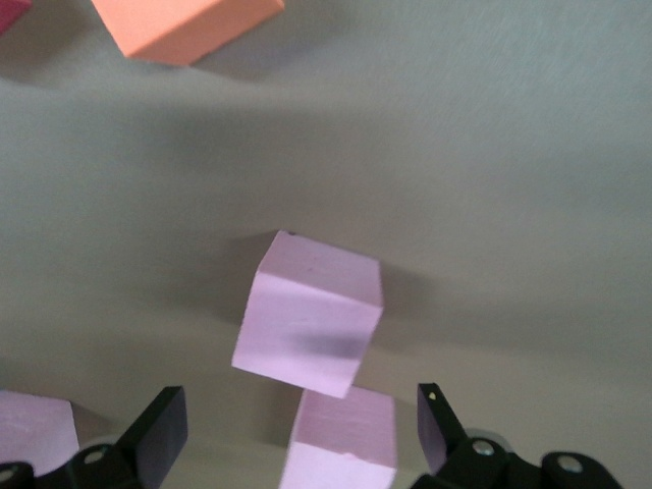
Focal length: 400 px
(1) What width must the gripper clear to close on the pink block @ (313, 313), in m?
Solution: The pink block @ (313, 313): about 0.062 m.
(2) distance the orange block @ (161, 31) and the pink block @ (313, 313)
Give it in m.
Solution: Close to 0.136 m.
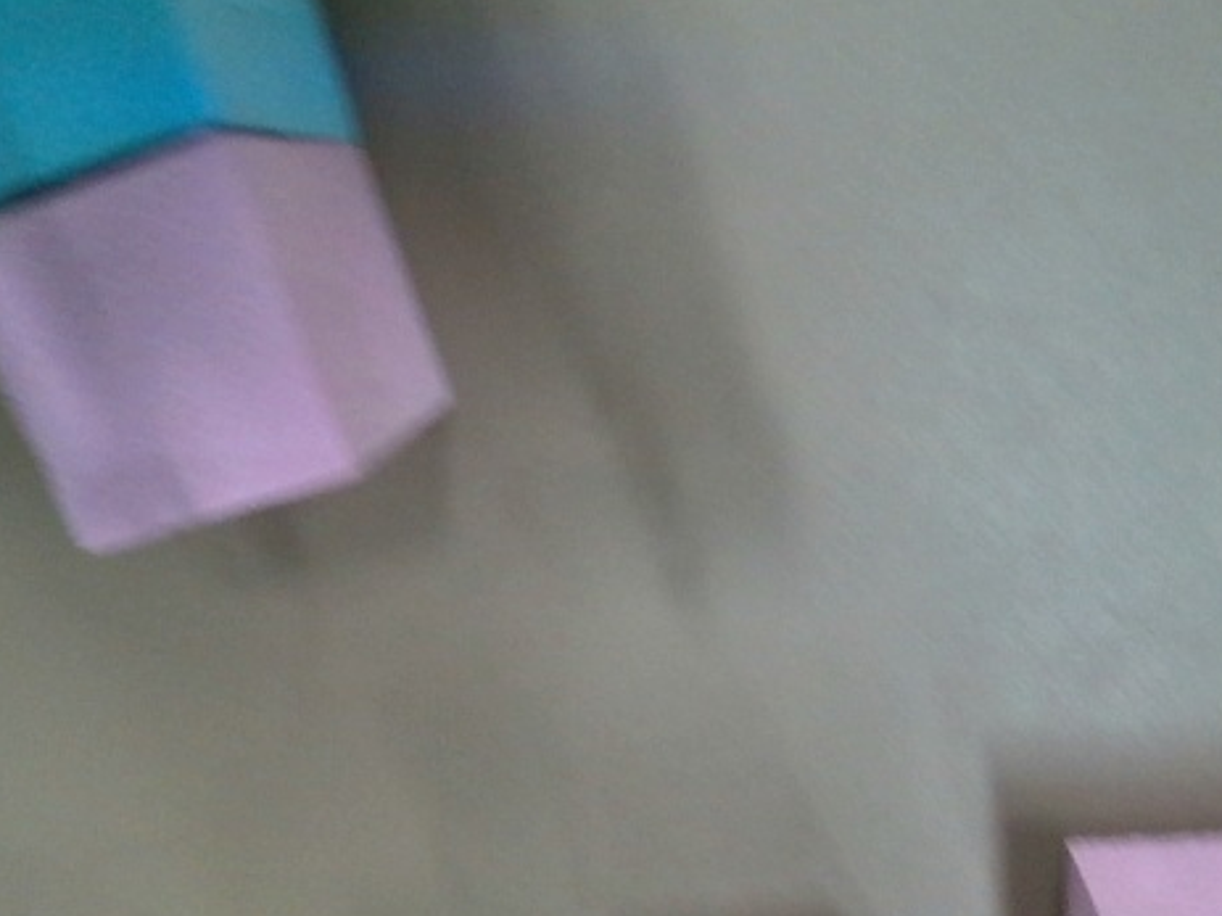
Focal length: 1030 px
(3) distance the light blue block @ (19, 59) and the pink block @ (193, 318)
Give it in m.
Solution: Close to 0.048 m.
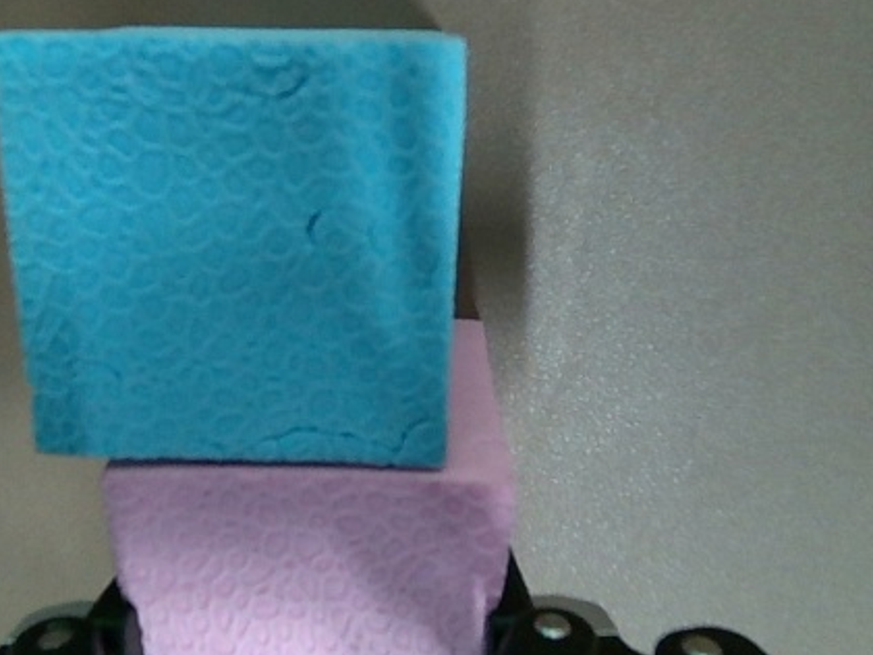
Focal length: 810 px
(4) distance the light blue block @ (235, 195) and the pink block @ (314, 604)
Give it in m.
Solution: Close to 0.060 m.
